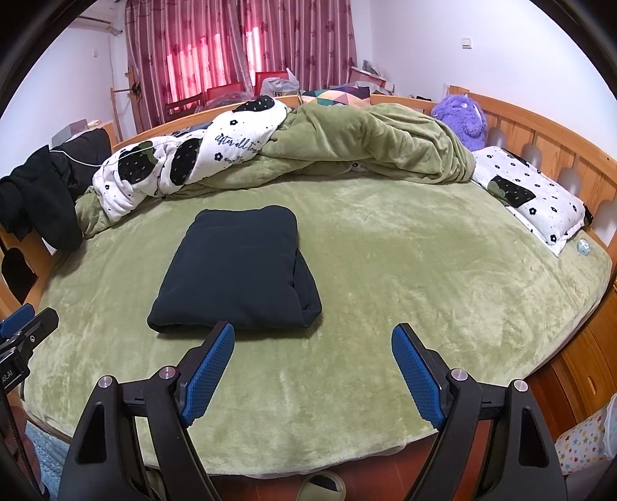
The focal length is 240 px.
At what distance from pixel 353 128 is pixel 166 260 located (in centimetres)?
60.8

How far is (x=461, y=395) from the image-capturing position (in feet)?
0.202

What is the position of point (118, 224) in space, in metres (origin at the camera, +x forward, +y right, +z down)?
(0.645, -0.713, -0.139)

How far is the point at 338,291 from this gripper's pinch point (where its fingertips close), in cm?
26.4

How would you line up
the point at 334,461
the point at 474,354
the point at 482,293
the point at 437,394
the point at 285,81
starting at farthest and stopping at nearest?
1. the point at 285,81
2. the point at 482,293
3. the point at 474,354
4. the point at 334,461
5. the point at 437,394

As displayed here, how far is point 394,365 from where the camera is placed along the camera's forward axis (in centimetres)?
28.5

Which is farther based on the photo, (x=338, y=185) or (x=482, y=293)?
(x=338, y=185)

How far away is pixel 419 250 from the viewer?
0.455 m

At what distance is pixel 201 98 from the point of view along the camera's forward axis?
5.377ft

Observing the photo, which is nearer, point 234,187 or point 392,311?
point 392,311

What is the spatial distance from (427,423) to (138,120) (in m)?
3.008

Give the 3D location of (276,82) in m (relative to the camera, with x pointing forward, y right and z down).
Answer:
(1.437, -0.288, -1.396)

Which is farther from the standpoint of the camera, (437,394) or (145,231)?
(145,231)

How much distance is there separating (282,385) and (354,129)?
654 millimetres

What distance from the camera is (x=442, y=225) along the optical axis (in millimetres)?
518

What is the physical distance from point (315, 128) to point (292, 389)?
674 millimetres

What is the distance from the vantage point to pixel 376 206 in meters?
0.594

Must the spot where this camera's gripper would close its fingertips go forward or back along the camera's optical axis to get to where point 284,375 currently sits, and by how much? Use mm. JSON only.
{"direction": "forward", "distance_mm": 157}

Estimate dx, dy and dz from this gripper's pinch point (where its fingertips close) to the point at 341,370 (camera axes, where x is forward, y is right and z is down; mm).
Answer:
(159, 35, 105)

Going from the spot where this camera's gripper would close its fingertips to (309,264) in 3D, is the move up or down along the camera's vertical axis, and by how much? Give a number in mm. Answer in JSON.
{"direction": "up", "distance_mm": 33}

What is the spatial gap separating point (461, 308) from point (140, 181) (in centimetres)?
92.3

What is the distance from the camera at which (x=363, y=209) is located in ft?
1.918

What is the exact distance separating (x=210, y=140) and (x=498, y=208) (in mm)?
942

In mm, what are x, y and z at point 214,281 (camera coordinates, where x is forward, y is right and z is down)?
(339, -151, 29)

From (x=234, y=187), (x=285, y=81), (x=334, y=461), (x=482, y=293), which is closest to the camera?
(x=334, y=461)

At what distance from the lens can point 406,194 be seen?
643mm

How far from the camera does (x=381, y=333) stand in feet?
1.064
